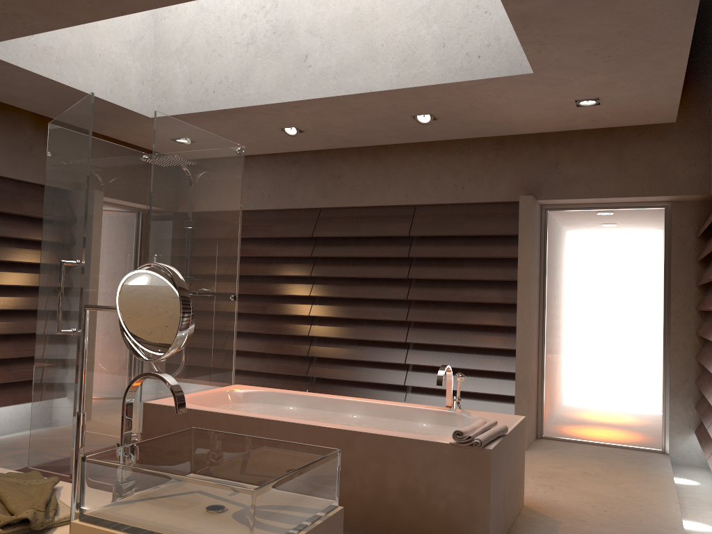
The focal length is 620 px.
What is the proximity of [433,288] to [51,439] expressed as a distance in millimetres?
3181

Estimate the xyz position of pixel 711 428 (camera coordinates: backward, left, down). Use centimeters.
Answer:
(-378, -218, 99)

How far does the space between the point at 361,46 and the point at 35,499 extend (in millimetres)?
3440

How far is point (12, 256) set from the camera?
4.88 m

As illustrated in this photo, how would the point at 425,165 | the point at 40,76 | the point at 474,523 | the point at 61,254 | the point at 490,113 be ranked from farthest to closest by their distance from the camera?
1. the point at 425,165
2. the point at 490,113
3. the point at 40,76
4. the point at 61,254
5. the point at 474,523

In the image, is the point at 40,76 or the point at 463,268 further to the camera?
the point at 463,268

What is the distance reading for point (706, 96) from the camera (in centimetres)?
464

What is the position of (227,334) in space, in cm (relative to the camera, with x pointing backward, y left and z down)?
(-429, 89, 47)

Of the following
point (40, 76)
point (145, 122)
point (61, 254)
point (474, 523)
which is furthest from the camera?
point (145, 122)

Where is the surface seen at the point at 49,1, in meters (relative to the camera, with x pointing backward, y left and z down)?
(-2.94, 1.46, -1.26)

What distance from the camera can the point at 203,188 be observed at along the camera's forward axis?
4.03m

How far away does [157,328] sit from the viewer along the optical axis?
1.15m

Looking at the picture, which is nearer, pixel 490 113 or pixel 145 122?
pixel 490 113

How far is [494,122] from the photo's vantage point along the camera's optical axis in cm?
465

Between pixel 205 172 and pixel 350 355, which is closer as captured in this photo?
pixel 205 172

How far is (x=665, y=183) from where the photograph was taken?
472 centimetres

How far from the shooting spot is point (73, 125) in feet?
11.7

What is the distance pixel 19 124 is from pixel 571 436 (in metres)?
5.20

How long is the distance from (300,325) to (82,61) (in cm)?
294

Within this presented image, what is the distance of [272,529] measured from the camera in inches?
43.4

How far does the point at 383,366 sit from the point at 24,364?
9.87 feet

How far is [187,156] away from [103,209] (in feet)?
3.11

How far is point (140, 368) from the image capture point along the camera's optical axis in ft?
15.5
